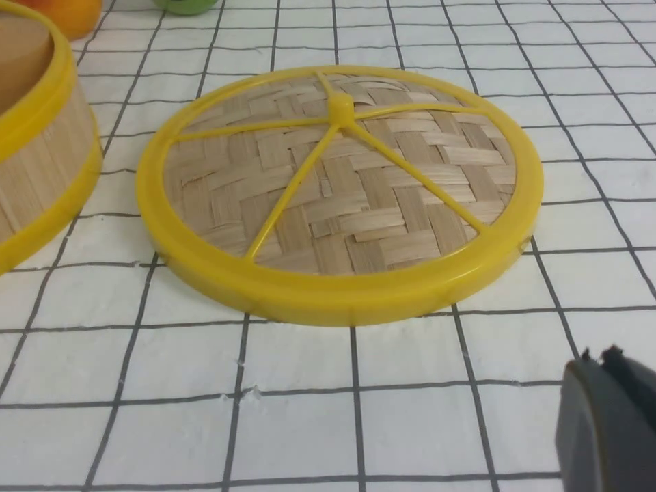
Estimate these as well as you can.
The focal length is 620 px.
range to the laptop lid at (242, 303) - No laptop lid visible
pixel (333, 354) or pixel (178, 193) farther away - Pixel (178, 193)
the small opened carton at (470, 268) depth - No small opened carton in view
